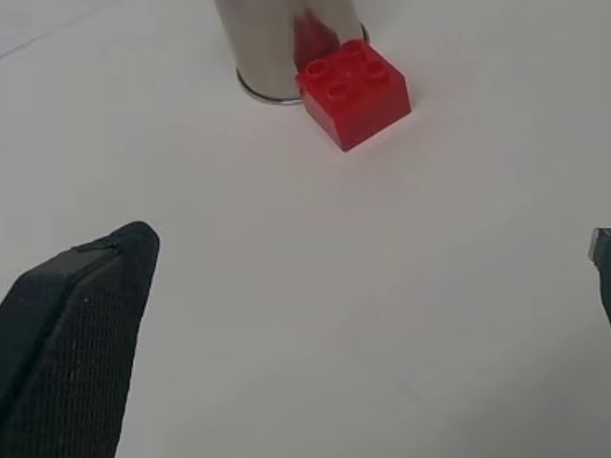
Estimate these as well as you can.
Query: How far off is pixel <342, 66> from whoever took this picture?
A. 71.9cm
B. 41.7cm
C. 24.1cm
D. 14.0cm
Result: C.
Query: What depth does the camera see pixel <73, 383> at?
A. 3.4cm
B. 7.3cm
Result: B.
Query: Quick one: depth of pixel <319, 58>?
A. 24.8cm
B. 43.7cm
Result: A.
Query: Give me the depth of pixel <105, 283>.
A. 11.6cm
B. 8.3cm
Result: B.
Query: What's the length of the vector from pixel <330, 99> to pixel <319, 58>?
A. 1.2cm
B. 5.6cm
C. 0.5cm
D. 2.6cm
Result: D.
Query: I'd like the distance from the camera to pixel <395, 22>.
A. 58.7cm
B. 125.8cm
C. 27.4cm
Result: C.
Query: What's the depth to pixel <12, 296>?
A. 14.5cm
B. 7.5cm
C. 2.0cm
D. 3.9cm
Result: B.
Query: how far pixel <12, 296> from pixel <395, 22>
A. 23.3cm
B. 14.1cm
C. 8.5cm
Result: A.
